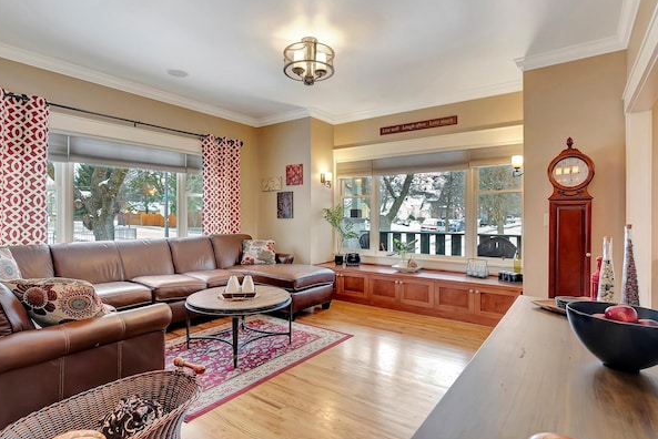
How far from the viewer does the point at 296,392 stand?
250cm

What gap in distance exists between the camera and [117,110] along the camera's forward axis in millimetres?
4116

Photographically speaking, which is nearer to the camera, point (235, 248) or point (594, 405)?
point (594, 405)

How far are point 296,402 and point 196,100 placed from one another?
4.14m

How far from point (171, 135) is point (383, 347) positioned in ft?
12.4

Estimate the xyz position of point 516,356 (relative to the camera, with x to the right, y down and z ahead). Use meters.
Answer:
(0.57, 0.41, 1.09)

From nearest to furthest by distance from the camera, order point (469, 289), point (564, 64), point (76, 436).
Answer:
1. point (76, 436)
2. point (564, 64)
3. point (469, 289)

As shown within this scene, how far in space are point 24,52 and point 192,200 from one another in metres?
2.43

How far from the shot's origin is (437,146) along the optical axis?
4829 mm

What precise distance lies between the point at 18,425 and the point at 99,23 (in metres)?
2.94

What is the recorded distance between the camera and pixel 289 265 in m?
4.79

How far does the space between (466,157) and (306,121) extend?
7.69 feet

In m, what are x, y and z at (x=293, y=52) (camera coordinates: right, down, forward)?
(-0.33, -1.55, 3.23)

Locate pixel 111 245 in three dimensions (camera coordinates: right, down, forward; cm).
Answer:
(-248, 30, 395)

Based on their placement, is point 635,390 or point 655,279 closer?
point 635,390

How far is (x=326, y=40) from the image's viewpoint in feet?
10.2

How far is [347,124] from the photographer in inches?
222

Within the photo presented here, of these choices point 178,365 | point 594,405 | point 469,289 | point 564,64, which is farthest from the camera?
point 469,289

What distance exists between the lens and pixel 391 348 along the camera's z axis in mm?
3336

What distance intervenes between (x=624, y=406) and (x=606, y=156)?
318cm

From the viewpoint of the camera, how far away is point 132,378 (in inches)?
66.5

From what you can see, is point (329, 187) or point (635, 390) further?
point (329, 187)

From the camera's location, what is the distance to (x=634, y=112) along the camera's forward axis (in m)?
2.97
